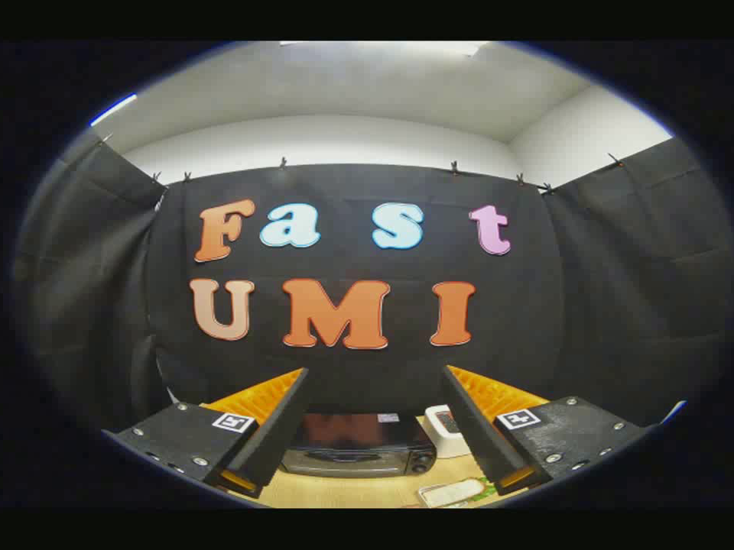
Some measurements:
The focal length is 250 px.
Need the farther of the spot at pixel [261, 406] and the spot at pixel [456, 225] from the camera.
In terms of distance to the camera, between the spot at pixel [261, 406] and the spot at pixel [456, 225] the larger belongs to the spot at pixel [456, 225].

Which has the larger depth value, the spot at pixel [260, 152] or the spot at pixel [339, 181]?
Between the spot at pixel [260, 152] and the spot at pixel [339, 181], the more distant from the lens is the spot at pixel [260, 152].

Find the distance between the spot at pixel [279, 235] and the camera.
The spot at pixel [279, 235] lies at roughly 875 mm from the camera.

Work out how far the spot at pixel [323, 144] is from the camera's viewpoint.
The spot at pixel [323, 144] has a depth from the camera of 1602 mm.

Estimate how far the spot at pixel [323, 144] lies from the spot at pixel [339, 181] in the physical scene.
Taking depth into account, the spot at pixel [339, 181] and the spot at pixel [323, 144] are 993 mm apart.

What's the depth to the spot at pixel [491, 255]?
The spot at pixel [491, 255] has a depth from the camera of 905 mm.

